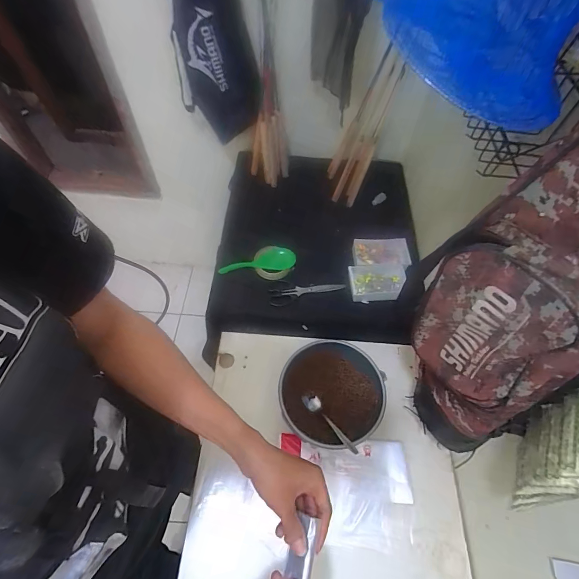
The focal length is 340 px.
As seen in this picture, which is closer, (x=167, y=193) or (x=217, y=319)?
(x=217, y=319)

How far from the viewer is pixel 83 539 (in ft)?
1.014

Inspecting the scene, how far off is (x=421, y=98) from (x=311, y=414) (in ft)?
2.739

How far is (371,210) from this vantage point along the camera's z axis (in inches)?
40.45

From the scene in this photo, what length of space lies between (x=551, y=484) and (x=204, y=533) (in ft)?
1.744

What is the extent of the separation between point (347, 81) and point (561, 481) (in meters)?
0.864

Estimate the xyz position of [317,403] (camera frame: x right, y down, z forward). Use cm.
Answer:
(5.4, 22.4, 66.3)

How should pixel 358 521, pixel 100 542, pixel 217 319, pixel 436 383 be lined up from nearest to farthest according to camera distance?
pixel 100 542, pixel 436 383, pixel 358 521, pixel 217 319

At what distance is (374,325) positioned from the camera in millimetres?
814

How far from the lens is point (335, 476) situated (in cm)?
62.3

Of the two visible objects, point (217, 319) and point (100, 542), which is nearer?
point (100, 542)

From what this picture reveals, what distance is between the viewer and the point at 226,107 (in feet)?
2.979

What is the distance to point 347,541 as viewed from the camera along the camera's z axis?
58.6 centimetres

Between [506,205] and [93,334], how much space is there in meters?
0.454

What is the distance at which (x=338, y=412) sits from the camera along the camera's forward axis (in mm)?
665

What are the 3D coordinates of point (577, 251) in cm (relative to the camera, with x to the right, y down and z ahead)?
(24.8, -3.3, 29.1)

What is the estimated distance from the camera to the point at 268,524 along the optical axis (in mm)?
586

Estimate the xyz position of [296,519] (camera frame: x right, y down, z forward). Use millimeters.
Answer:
(9, 275, 401)

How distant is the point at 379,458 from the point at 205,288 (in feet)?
3.741

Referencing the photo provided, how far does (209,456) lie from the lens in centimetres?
63.2

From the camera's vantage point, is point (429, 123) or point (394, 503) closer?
point (394, 503)

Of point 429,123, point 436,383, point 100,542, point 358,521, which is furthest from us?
point 429,123

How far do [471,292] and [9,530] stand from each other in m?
0.444
